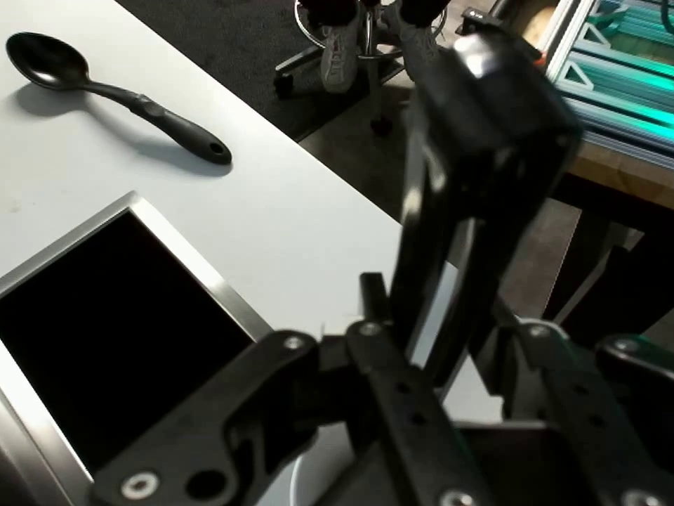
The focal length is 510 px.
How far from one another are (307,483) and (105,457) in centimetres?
19.5

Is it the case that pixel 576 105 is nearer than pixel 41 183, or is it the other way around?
pixel 41 183

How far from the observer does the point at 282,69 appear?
1.741m

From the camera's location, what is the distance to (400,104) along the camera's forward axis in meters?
1.752

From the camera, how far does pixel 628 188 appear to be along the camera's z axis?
0.563 metres

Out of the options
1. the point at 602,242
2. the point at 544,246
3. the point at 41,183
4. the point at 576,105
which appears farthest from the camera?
the point at 544,246

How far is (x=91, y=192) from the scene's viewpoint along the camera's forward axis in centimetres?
50.6

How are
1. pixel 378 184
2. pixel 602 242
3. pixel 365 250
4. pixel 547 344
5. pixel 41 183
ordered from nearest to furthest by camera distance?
pixel 547 344, pixel 365 250, pixel 41 183, pixel 602 242, pixel 378 184

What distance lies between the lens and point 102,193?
1.654 ft

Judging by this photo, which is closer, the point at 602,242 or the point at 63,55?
the point at 63,55

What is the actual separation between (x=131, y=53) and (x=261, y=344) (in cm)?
60.2

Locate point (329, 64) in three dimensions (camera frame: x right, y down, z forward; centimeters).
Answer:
(-2.2, -54.4, 148.7)

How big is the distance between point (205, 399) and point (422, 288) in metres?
0.059

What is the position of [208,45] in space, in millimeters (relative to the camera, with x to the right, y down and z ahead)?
(-491, -796, 1969)

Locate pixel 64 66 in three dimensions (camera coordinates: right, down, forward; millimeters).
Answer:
(-306, -209, 574)

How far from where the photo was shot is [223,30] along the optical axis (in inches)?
79.19

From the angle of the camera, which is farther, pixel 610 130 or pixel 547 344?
pixel 610 130

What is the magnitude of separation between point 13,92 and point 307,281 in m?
0.424

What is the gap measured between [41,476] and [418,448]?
0.385 meters

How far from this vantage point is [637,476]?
7.4 centimetres

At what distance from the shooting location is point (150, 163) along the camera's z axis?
523 mm

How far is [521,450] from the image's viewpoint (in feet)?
0.297

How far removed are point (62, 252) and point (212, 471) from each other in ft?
1.485
